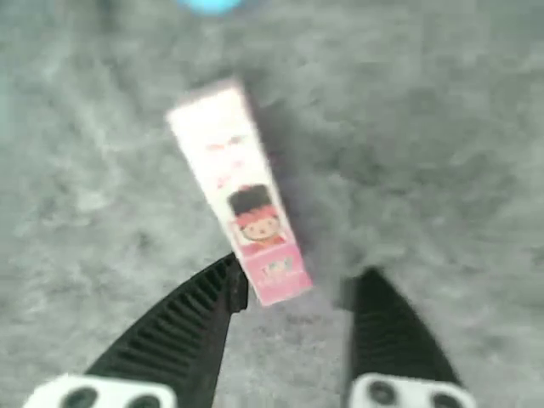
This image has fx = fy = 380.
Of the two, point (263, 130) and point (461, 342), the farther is point (461, 342).
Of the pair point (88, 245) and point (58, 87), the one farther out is point (88, 245).
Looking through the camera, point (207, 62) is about nine centimetres away.
